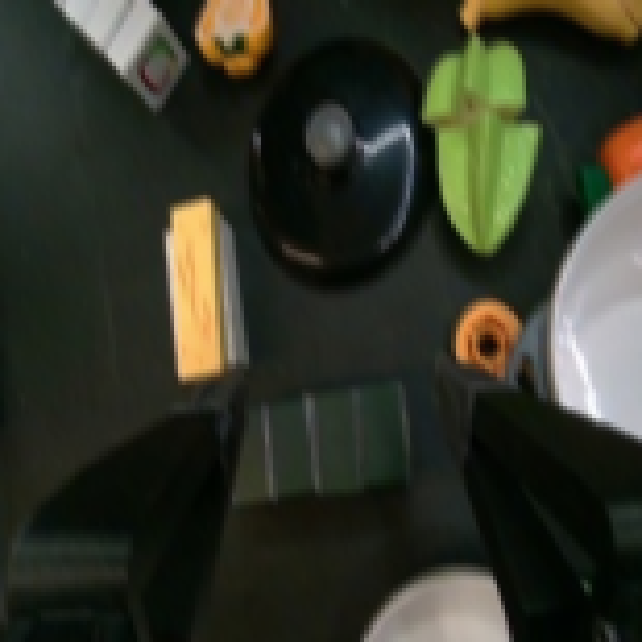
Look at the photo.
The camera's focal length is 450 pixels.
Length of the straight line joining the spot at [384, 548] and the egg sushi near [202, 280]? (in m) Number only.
0.153
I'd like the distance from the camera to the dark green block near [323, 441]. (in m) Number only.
0.225
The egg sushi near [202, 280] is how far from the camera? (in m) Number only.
0.262
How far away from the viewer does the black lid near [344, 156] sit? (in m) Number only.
0.255
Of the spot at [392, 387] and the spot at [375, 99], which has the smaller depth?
spot at [392, 387]
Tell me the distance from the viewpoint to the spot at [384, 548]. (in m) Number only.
0.247
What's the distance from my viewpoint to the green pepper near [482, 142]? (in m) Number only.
0.223
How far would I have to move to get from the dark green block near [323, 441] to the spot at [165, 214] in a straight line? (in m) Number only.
0.175
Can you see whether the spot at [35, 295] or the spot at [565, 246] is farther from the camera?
spot at [35, 295]
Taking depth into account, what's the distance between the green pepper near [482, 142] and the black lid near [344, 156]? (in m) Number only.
0.073
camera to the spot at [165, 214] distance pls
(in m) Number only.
0.316
